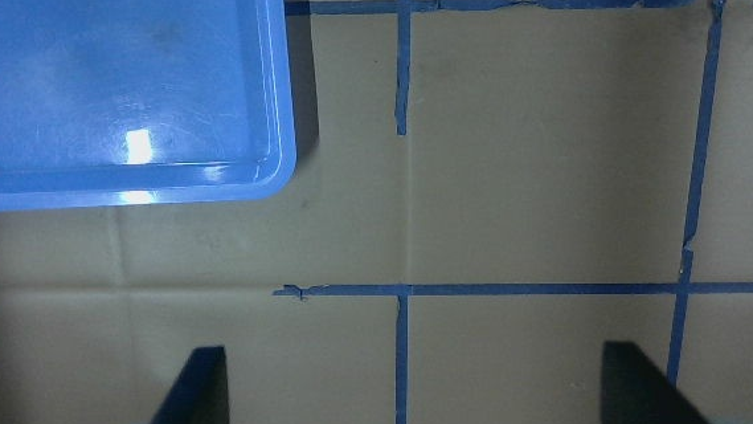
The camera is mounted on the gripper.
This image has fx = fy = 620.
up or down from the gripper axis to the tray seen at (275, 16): up
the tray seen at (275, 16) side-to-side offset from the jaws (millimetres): left by 78
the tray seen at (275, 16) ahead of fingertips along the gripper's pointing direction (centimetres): 29.9
